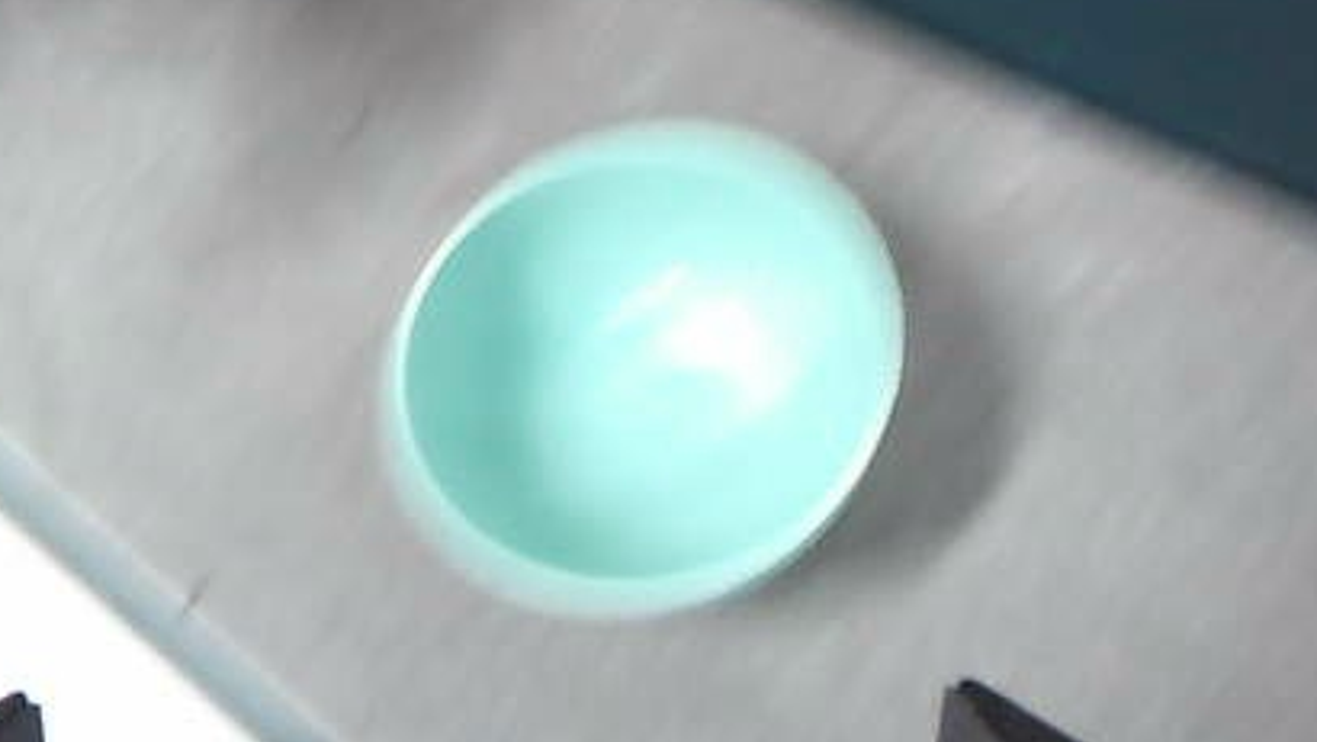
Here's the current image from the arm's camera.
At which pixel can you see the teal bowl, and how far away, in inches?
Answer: (650, 364), 15 in
